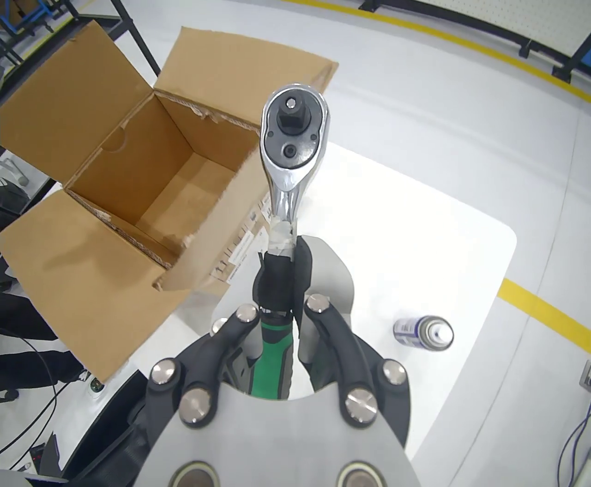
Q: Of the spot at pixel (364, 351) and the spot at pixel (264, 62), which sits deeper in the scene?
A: spot at pixel (264, 62)
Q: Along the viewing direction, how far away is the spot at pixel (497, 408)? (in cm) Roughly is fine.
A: 75
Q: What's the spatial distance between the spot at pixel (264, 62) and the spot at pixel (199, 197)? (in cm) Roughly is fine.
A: 28
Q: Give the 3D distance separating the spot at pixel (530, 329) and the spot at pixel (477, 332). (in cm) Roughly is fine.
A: 88
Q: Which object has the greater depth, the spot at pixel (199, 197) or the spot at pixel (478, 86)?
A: spot at pixel (478, 86)
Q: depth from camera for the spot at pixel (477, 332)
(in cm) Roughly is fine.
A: 34
